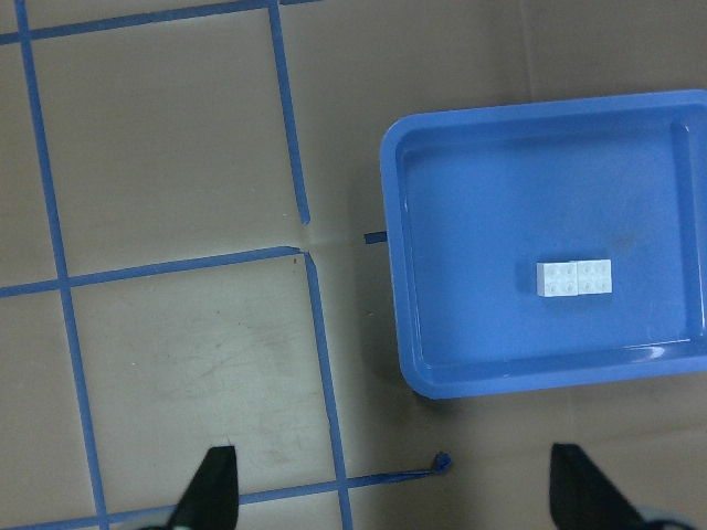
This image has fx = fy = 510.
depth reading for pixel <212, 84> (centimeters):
49.9
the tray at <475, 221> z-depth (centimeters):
50.5
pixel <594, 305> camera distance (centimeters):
51.1
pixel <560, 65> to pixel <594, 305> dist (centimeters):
24.0
